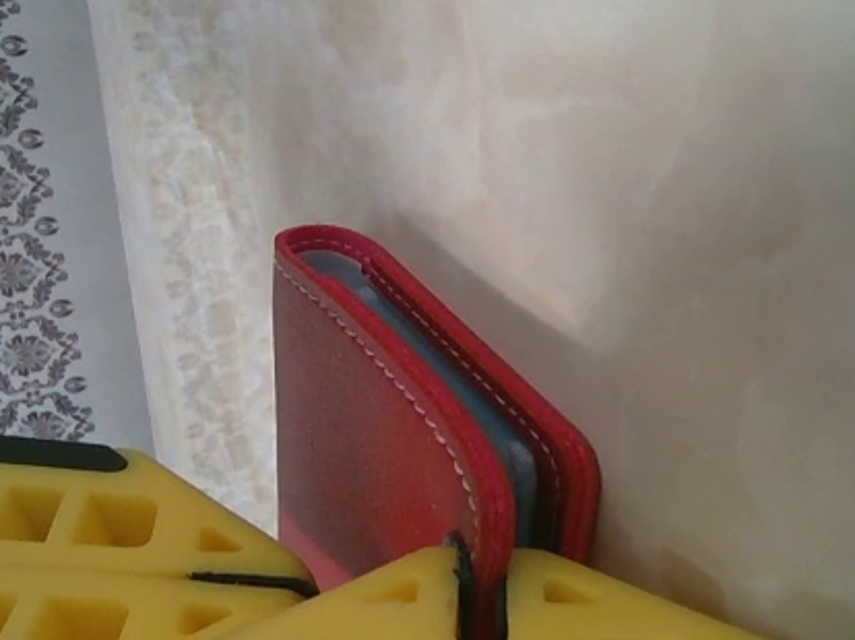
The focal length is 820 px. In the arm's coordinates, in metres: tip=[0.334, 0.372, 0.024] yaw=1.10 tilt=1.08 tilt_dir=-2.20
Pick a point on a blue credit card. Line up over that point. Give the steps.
Blue credit card: pixel (519, 465)
Spot straight below the gripper: (571, 559)
Error right in the image ≈ -0.001 m
Error up in the image ≈ 0.015 m
Image right, in the arm's axes = (cos(yaw), sin(yaw)) = (cos(1.10), sin(1.10)) = (0.454, 0.891)
Image up, in the arm's axes = (-sin(yaw), cos(yaw)) = (-0.891, 0.454)
Move = error right · image right + error up · image up = -0.001 · (0.454, 0.891) + 0.015 · (-0.891, 0.454) = (-0.014, 0.006) m
New position = tip + move = (0.334, 0.372) + (-0.014, 0.006) = (0.320, 0.378) m
Distance to move = √((-0.014)² + 0.006²) = 0.015 m
Lined up to begin with (within 0.02 m)? 0.015 < 0.02, so yes
